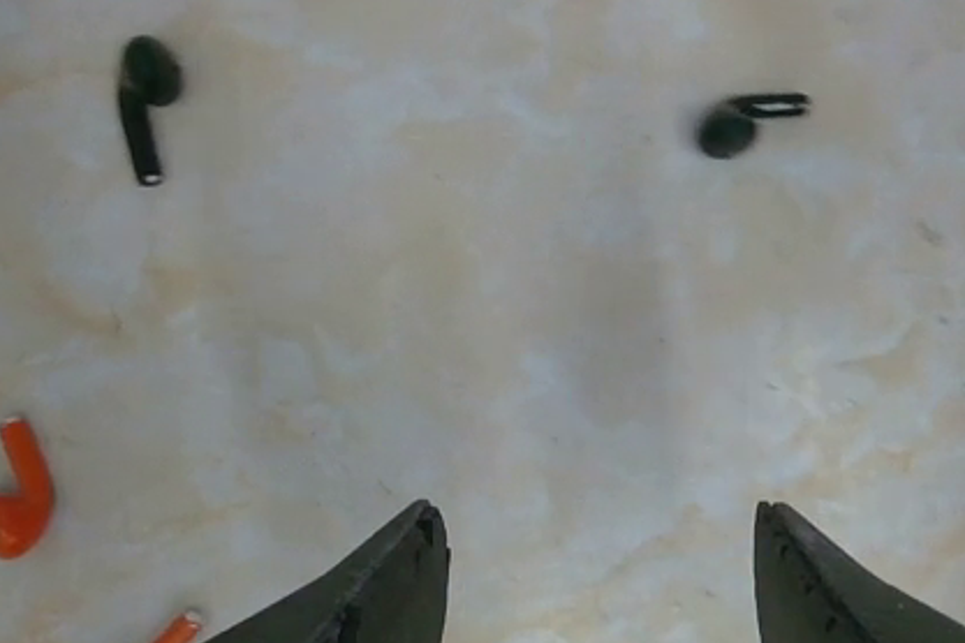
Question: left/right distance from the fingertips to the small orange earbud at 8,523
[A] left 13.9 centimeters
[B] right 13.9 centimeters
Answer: [A]

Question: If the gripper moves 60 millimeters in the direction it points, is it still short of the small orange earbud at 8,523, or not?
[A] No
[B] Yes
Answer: [A]

